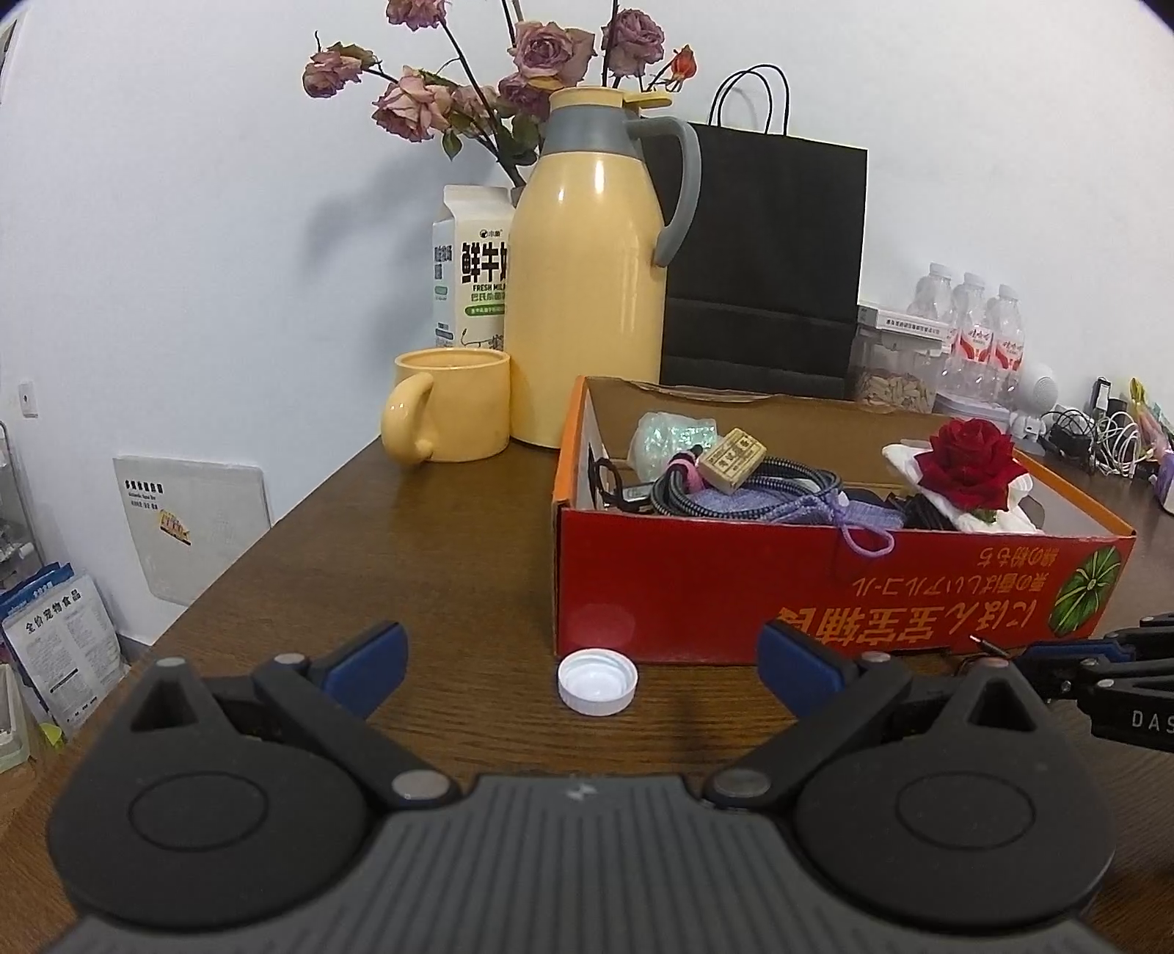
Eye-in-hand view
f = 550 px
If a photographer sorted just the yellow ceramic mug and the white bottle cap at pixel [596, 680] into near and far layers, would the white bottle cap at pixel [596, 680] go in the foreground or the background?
the foreground
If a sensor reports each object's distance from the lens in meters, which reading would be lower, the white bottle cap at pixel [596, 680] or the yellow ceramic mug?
the white bottle cap
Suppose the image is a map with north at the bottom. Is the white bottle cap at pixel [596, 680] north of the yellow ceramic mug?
yes
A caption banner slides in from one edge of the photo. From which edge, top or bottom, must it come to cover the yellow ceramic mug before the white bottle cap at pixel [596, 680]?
top
